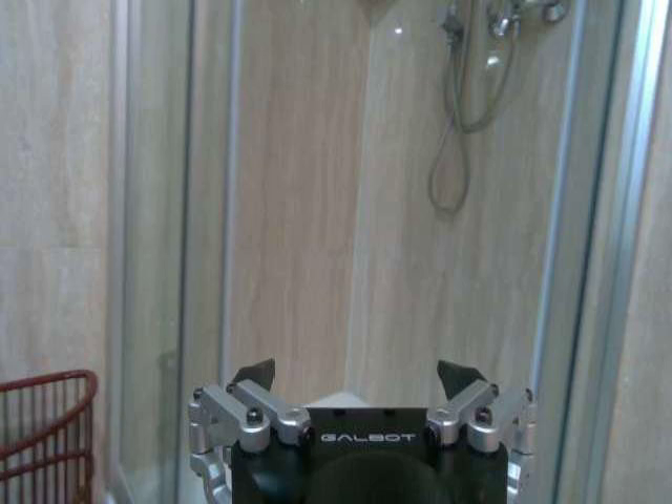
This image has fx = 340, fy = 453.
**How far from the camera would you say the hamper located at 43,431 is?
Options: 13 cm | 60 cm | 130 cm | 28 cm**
60 cm

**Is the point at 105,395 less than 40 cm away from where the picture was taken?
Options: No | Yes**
No

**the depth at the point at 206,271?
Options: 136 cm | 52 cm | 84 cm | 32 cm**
52 cm

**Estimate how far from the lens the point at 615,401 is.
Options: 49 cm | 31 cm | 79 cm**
79 cm

